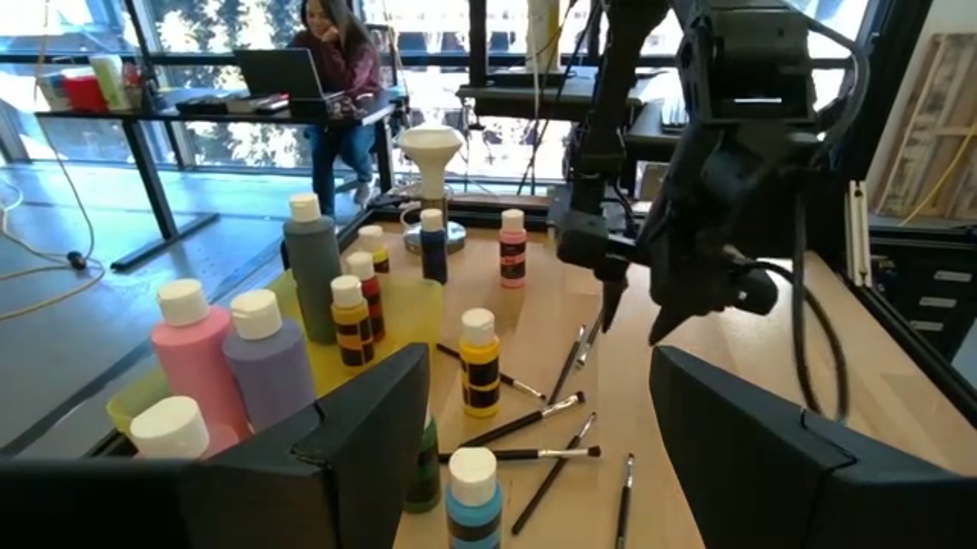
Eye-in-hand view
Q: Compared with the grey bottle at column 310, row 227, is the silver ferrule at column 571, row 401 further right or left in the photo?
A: right
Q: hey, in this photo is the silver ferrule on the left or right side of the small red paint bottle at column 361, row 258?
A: right
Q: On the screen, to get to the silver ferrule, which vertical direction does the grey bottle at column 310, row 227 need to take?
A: down
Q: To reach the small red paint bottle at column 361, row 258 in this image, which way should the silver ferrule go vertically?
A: up
